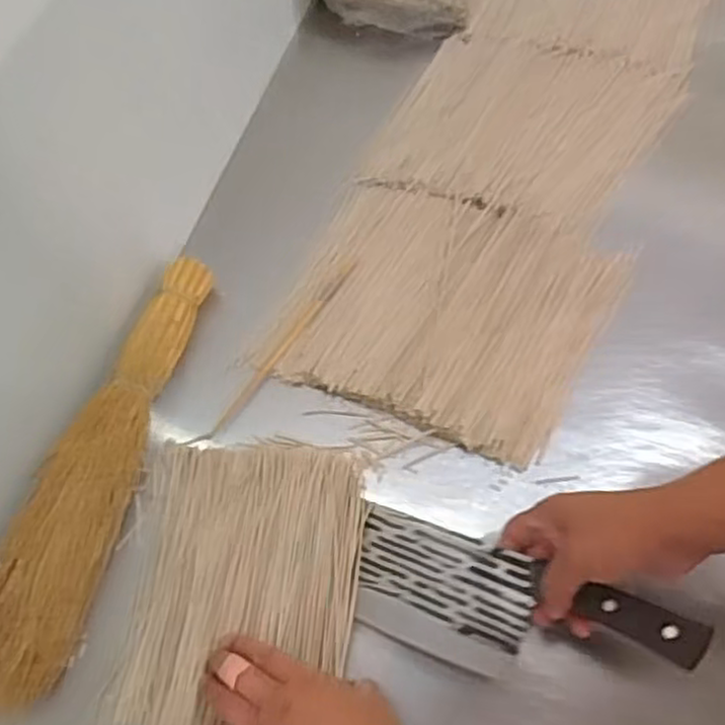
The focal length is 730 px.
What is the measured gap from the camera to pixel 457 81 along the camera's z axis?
33.90 inches

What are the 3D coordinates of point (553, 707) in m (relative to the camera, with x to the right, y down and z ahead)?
(0.237, 0.430, 0.948)

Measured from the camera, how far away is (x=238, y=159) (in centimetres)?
81.4

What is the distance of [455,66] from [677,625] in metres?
0.65

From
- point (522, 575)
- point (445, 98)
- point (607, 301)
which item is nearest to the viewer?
point (522, 575)

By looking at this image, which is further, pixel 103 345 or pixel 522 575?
pixel 103 345

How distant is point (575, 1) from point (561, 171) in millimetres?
269

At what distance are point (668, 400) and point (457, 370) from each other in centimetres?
19.5

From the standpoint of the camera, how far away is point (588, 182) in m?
0.79

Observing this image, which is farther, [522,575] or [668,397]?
[668,397]

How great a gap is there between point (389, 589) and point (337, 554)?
5.1cm

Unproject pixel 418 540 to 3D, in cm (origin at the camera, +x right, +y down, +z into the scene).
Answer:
(4.6, 14.6, 61.2)

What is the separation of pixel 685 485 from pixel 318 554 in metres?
0.28

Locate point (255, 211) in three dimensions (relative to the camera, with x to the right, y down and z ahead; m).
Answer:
(-0.119, -0.168, 0.802)

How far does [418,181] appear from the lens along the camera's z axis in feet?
2.61

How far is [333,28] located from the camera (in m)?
0.93

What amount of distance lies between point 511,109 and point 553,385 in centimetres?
33.4

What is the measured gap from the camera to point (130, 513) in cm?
66.1

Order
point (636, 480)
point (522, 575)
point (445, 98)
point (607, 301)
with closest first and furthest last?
1. point (522, 575)
2. point (636, 480)
3. point (607, 301)
4. point (445, 98)

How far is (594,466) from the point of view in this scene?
2.182 ft

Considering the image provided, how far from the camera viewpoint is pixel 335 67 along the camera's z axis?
91.1 cm

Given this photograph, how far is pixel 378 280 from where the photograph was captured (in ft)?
2.41

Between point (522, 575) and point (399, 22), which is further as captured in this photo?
point (399, 22)
